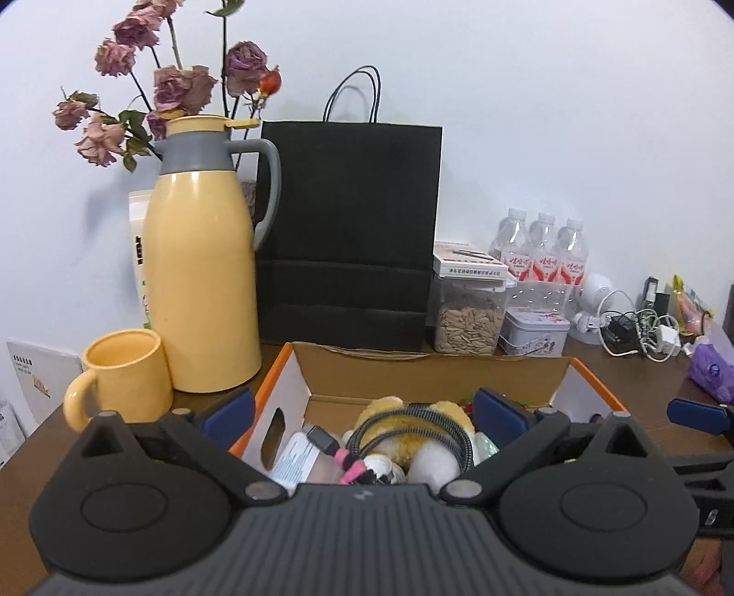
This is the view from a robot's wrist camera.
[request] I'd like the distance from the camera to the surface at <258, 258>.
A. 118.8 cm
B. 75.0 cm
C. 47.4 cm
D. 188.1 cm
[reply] C
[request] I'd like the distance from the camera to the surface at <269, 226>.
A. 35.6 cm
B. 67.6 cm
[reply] A
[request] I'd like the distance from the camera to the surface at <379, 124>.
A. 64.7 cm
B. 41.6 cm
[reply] B
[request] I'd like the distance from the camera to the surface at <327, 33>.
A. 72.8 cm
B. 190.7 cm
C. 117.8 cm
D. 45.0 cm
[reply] D
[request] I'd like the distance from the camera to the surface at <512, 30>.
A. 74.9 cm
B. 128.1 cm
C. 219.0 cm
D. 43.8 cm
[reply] D
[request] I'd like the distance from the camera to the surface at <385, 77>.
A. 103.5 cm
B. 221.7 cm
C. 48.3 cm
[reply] C
